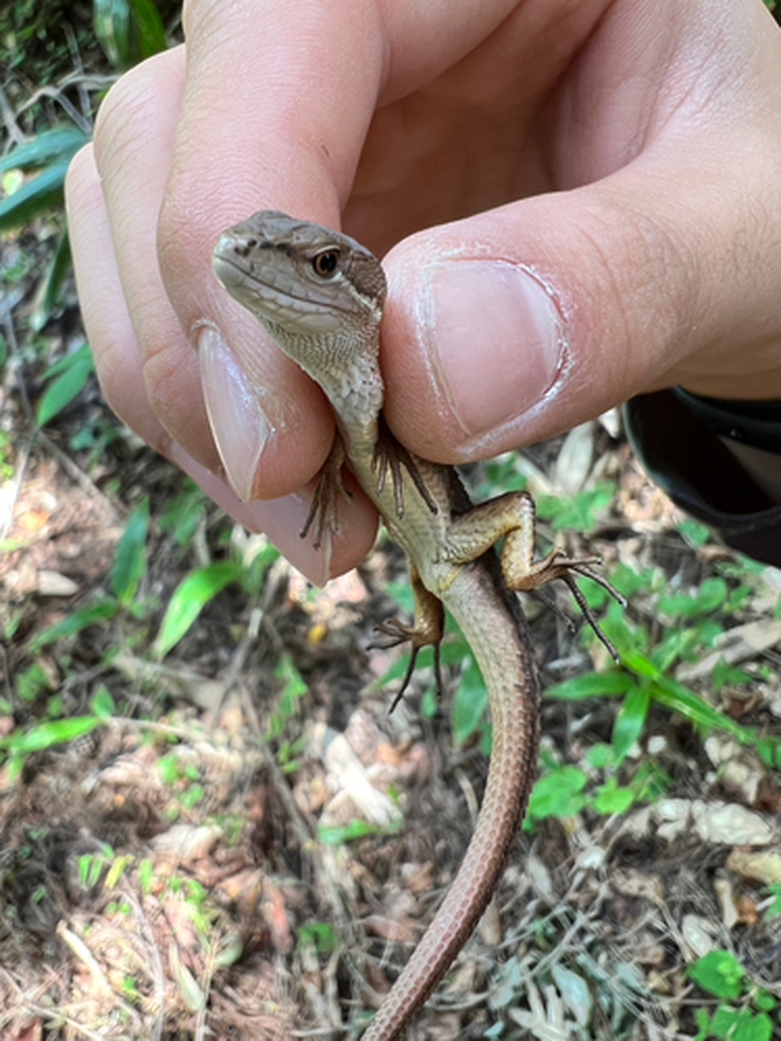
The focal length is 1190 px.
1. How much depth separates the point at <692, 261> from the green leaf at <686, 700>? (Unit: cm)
Taking the point at <692, 261> as the reference, the green leaf at <686, 700> is farther away by 7.5 cm.
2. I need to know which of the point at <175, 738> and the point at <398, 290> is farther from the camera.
Of the point at <175, 738> and the point at <398, 290>, the one sitting further away is the point at <175, 738>.
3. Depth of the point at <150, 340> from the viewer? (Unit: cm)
In this image, the depth of the point at <150, 340> is roughly 22.7 cm.
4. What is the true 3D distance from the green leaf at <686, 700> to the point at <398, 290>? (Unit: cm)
The point at <398, 290> lies at a distance from the green leaf at <686, 700> of about 12.9 cm.
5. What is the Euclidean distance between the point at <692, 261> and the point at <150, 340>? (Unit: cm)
The distance separating the point at <692, 261> and the point at <150, 340> is roughly 10.1 cm.
